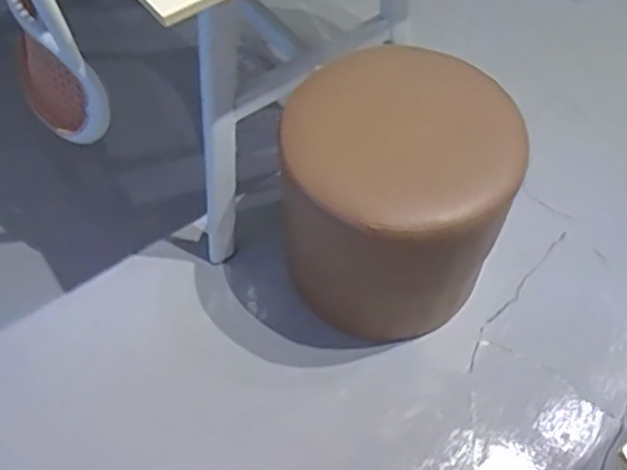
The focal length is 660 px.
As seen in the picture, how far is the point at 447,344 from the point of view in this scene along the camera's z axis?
130.0 centimetres

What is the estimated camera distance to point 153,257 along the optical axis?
1.397m

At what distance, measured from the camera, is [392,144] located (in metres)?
1.035

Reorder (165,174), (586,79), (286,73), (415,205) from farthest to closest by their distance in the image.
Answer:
(586,79), (165,174), (286,73), (415,205)

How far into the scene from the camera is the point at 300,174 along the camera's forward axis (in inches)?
40.86

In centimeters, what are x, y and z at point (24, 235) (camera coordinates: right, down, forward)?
(-72.4, 0.1, 164.7)

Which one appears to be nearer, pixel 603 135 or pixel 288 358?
pixel 288 358

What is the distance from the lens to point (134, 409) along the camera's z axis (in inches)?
52.26

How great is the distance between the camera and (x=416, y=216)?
100.9 centimetres

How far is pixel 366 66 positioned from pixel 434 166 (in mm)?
200

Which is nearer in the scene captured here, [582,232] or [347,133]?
[347,133]

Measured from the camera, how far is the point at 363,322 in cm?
127.1

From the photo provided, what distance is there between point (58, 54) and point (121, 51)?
0.645 m

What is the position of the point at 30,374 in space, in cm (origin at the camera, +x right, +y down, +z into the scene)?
(-56.8, 27.9, 132.0)

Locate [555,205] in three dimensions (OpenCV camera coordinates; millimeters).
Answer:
(550, -66, 1497)

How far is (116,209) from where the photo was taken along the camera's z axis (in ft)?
5.295

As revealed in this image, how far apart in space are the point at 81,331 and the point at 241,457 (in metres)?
0.422

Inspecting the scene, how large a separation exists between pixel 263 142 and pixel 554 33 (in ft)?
3.370

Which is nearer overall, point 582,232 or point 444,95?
point 444,95

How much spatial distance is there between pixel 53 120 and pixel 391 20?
2.053ft

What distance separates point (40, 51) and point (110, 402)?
689 millimetres

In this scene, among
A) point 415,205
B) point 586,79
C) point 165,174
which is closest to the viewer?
point 415,205

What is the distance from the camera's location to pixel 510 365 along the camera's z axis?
4.246 ft
